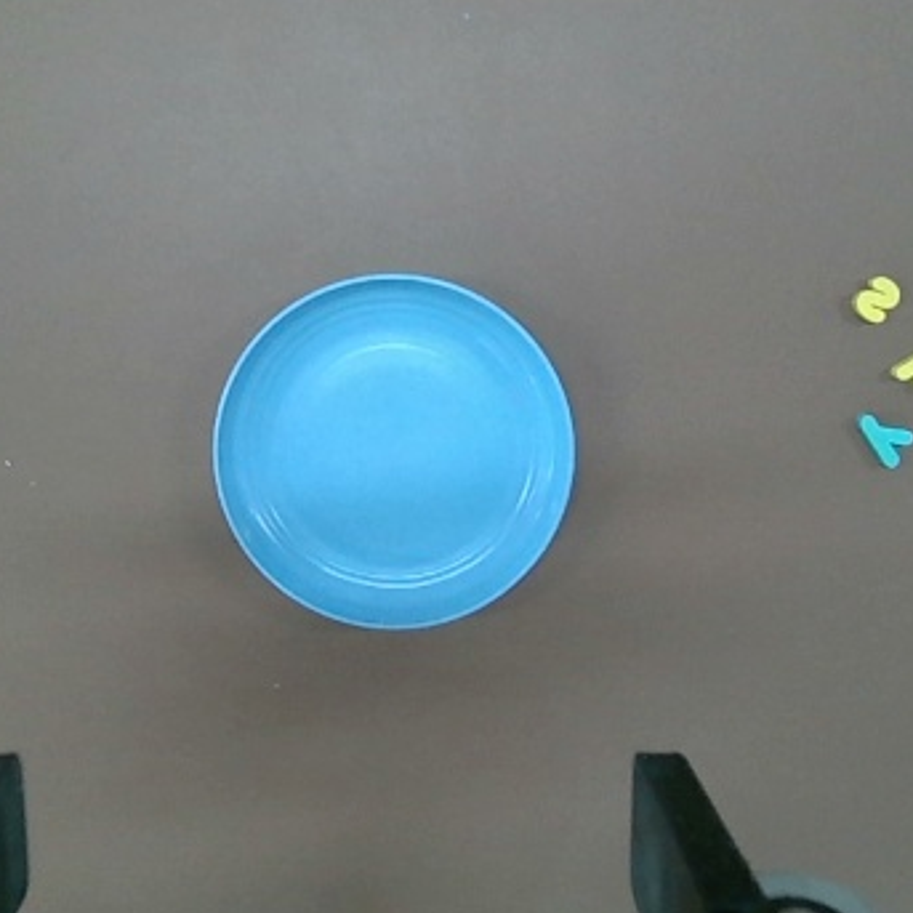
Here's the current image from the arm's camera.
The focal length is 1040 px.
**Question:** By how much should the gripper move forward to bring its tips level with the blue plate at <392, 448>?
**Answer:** Still 0.419m.

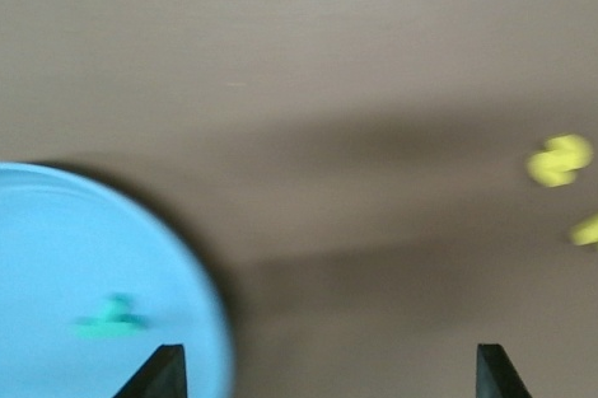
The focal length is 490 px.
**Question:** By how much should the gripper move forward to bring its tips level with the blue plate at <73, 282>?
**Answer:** Still 0.096m.

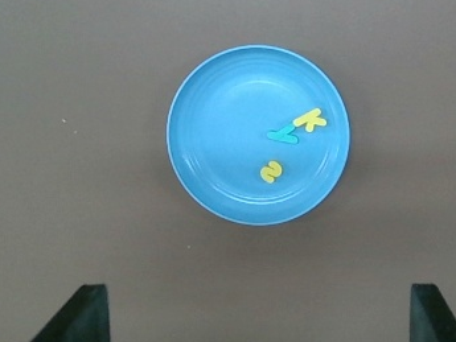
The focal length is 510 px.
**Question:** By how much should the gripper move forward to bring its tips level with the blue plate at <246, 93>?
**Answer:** Still 0.406m.

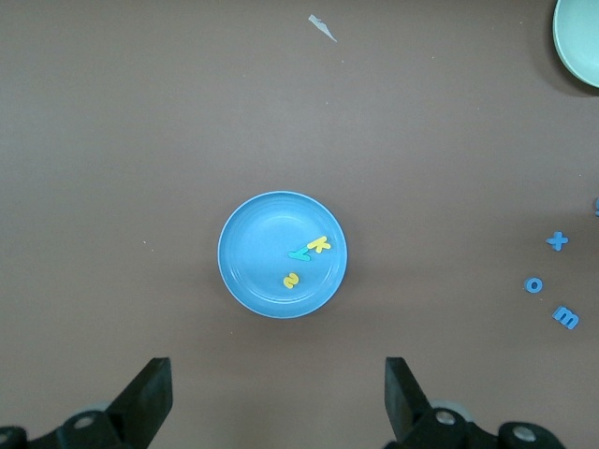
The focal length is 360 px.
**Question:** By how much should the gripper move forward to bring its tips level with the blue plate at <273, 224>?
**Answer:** Still 0.407m.

